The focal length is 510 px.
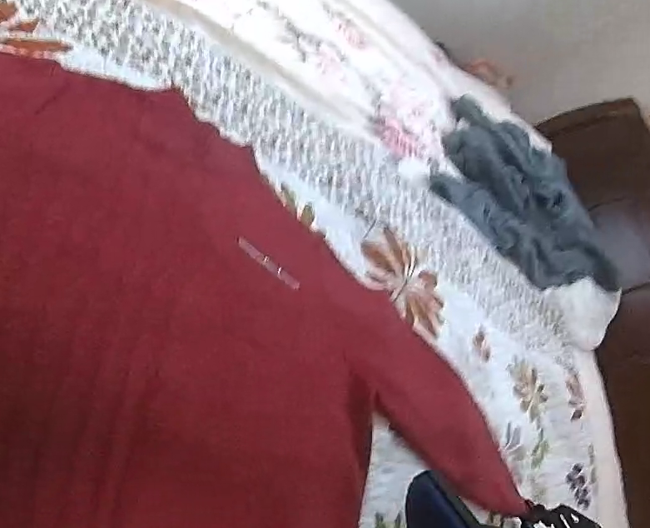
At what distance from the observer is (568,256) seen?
1.171 metres

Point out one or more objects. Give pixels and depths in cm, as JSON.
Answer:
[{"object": "dark red long-sleeved sweater", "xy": [78, 307], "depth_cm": 31.7}, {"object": "crumpled grey-blue garment", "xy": [519, 191], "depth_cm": 113.4}]

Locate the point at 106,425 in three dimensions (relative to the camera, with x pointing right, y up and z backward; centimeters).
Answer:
(-13.7, -10.2, -29.3)

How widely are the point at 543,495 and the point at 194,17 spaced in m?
0.918

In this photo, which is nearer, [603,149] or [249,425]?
[249,425]

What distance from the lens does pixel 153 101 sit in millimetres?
486

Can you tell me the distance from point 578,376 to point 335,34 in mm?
860

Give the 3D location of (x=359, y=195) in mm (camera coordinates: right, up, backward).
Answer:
(50, 96, -721)

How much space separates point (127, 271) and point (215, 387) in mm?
112

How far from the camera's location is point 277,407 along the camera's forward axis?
0.419m

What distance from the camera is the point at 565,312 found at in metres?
1.103

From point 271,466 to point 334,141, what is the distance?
20.06 inches

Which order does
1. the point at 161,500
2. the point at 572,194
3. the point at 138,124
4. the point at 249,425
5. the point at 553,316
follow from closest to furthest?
the point at 161,500
the point at 249,425
the point at 138,124
the point at 553,316
the point at 572,194

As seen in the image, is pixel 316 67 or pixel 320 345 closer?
pixel 320 345

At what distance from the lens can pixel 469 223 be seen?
930mm

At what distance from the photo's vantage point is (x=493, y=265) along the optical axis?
949mm

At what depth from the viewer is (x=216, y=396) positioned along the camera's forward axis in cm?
37.6

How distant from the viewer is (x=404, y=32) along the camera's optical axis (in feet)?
4.380
